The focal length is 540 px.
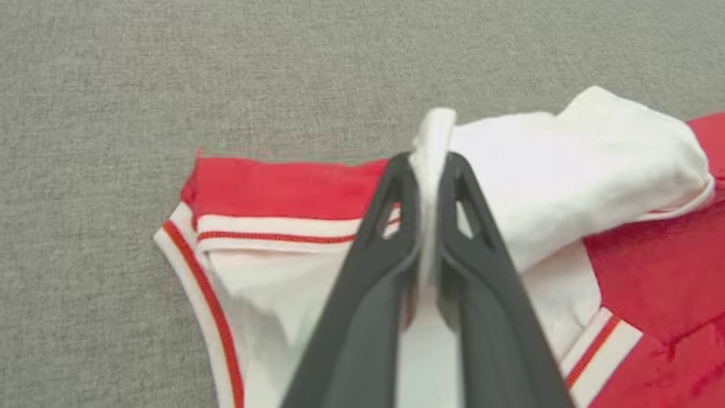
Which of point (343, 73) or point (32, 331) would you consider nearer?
point (32, 331)

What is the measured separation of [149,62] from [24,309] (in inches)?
4.37

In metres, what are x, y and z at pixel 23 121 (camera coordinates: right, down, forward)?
(-0.129, -0.032, 0.210)

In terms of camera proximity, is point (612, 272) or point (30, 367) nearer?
point (30, 367)

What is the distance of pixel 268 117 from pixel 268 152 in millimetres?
19

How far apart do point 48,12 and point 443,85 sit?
0.184 metres

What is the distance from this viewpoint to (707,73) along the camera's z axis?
309 millimetres

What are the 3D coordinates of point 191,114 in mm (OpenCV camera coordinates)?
(-70, -37, 224)

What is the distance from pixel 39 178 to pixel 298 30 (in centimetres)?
13.0

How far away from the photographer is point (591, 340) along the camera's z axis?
0.196 meters

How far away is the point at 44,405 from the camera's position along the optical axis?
6.59 inches

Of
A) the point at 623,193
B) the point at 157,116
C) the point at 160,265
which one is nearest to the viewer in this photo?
the point at 623,193

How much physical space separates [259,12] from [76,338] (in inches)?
6.56

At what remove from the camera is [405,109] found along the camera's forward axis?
0.245m

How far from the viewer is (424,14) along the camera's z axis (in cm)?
28.6

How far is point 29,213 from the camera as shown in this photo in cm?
19.3

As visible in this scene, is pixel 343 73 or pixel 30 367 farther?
pixel 343 73

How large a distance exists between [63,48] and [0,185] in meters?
0.070

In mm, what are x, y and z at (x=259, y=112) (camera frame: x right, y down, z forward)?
(-44, -40, 231)

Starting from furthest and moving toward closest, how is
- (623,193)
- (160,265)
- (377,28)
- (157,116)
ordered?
(377,28), (157,116), (160,265), (623,193)

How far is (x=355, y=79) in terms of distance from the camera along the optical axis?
0.250 meters

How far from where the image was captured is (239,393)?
174mm

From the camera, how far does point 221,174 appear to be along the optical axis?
20.0cm
